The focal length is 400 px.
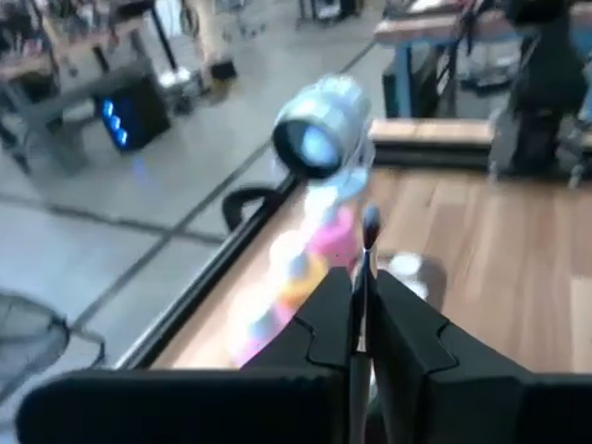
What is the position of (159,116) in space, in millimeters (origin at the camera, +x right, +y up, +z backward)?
(-1214, 944, -3655)

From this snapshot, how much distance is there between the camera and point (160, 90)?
361.2 cm

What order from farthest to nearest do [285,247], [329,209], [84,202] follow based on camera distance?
[84,202], [329,209], [285,247]

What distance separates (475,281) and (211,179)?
2509 mm

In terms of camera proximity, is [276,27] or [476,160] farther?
[276,27]

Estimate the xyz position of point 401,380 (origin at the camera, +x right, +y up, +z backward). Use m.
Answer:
(0.018, -0.028, -0.068)

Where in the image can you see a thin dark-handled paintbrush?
(363,267)

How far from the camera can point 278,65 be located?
15.748 ft

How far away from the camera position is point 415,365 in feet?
0.199

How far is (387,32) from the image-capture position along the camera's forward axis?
1.553 metres

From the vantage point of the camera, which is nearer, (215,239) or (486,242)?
(486,242)

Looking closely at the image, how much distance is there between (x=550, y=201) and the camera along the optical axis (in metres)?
0.530

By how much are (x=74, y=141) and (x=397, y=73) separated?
11.164 ft

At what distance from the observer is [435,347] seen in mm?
63

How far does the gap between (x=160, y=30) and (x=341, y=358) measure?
4.859m

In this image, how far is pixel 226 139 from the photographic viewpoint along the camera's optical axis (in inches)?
130.38

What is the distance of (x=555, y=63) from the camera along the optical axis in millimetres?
491

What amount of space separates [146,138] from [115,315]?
6.930ft
